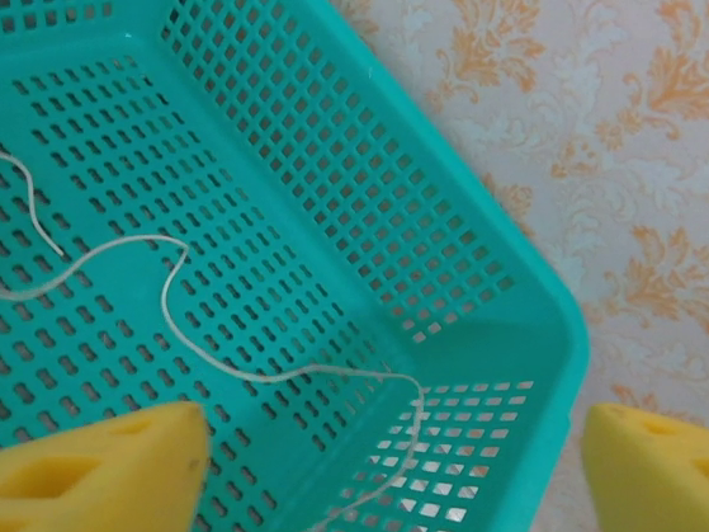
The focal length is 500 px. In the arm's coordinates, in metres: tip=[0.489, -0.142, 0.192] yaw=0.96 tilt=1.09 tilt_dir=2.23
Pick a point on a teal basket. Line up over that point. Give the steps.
Teal basket: at (180, 92)
Spot straight below the gripper: (202, 496)
Gap right in the picture ~ -0.059 m
Gap up in the picture ~ 0.221 m
Picture right, in the arm's axes = (cos(yaw), sin(yaw)) = (cos(0.96), sin(0.96)) = (0.574, 0.819)
Picture up, in the arm's axes = (-sin(yaw), cos(yaw)) = (-0.819, 0.574)
Move = gap right * picture right + gap up * picture up = -0.059 * (0.574, 0.819) + 0.221 * (-0.819, 0.574) = (-0.215, 0.079) m
Goal = tip + move = (0.489, -0.142) + (-0.215, 0.079) = (0.274, -0.063) m
Length of the move = sqrt((-0.215)**2 + 0.079**2) = 0.229 m
Lined up before moving (within 0.02 m)? 0.229 >= 0.02, so no
